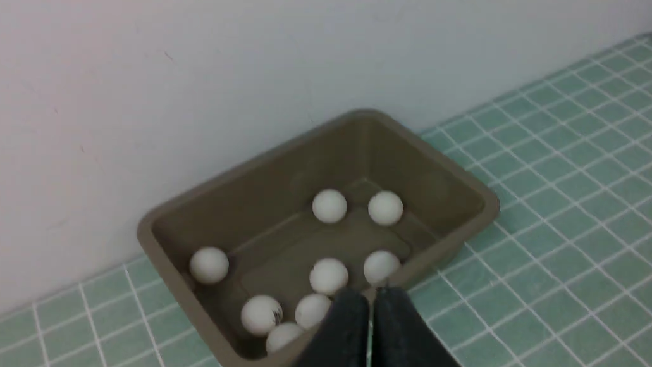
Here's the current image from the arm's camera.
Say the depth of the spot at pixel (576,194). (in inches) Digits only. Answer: 28.3
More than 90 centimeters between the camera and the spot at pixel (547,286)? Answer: No.
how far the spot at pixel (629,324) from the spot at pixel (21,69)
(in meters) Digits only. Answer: 0.609
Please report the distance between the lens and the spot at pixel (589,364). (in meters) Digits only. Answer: 0.550
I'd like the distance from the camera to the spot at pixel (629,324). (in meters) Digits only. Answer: 0.579
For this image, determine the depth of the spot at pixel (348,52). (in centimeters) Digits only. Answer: 60.2
